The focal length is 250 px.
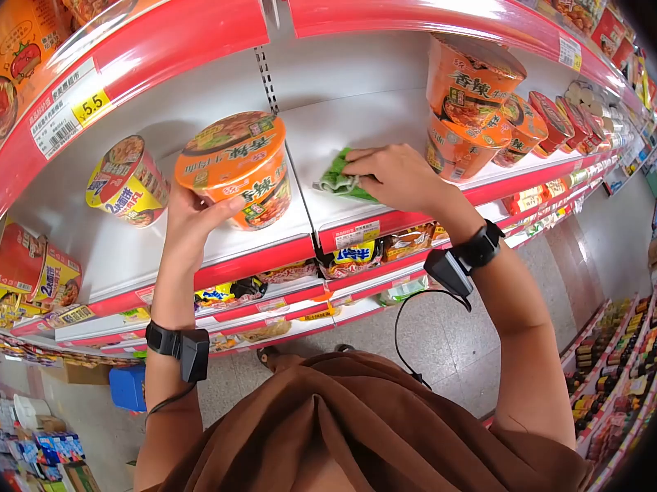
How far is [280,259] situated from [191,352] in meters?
0.170

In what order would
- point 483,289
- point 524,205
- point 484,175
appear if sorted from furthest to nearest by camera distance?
point 524,205 > point 484,175 > point 483,289

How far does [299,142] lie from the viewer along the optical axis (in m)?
0.400

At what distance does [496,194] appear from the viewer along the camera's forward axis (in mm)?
382

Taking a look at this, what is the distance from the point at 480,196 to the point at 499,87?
220 millimetres

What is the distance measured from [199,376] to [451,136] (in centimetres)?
44.3

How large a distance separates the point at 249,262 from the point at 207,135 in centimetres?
17.9

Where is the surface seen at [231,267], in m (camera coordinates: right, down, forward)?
(-0.134, 0.031, 0.334)

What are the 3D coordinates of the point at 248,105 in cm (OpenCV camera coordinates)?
(-14.6, -26.7, 40.5)

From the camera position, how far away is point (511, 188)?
37.6 centimetres

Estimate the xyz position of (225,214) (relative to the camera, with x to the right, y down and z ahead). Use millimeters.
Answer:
(-103, -31, 239)

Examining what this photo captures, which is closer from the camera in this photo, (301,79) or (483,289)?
(483,289)

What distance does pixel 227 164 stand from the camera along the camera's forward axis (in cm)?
22.9

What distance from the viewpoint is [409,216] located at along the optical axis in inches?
14.25

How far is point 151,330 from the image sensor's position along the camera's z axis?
0.233 m

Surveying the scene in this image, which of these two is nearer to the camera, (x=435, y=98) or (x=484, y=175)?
(x=435, y=98)

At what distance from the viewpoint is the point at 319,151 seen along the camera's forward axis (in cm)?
39.0

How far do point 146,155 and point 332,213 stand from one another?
0.319m

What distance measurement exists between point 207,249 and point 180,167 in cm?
13.7

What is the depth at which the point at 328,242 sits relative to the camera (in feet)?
1.149

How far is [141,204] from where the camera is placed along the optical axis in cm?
30.7

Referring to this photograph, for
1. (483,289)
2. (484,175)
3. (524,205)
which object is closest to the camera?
(483,289)
